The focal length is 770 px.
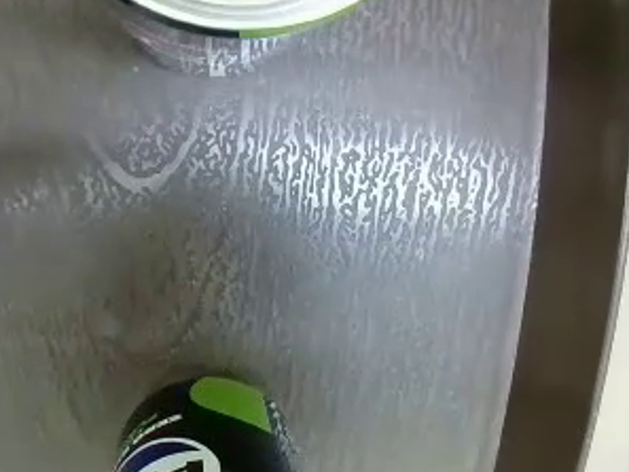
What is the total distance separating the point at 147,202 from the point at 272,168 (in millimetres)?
35

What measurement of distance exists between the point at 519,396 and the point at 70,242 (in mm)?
144

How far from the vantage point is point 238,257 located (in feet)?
0.700

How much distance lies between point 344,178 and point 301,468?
0.089m

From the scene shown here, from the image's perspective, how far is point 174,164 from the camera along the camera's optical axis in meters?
0.206

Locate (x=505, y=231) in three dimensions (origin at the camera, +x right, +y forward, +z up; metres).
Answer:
(0.057, 0.225, 0.002)

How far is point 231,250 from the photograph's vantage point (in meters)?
0.213

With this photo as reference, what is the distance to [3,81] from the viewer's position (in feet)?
0.638

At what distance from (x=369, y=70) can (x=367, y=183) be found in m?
0.031

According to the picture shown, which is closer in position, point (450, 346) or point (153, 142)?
point (153, 142)

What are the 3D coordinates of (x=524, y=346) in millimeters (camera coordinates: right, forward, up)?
(66, 232, -33)

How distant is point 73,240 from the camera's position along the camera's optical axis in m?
0.205

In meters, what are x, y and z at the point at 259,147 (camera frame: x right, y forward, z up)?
(-0.015, 0.209, 0.024)

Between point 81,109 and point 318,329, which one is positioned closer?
point 81,109

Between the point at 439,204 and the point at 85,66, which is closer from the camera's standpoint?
the point at 85,66

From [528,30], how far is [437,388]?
11.0cm

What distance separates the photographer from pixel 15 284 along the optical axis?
205 millimetres

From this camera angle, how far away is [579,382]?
0.219 meters

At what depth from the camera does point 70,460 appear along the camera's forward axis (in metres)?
0.216

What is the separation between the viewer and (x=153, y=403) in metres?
0.208

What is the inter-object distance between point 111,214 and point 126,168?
0.044 ft
